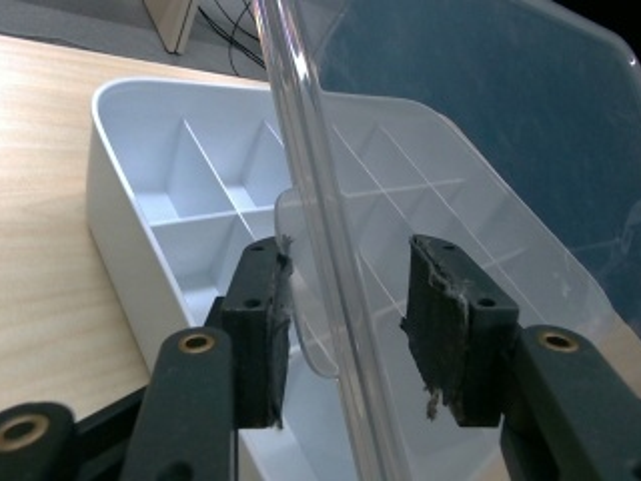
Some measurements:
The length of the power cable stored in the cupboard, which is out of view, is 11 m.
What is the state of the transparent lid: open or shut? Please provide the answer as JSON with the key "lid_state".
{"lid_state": "open"}
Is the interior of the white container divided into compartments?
Yes, it is.
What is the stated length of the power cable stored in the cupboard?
11 m
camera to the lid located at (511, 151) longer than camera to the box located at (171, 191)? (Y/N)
N
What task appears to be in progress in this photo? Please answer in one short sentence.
The gripper appears to be manipulating the transparent lid of a storage box.
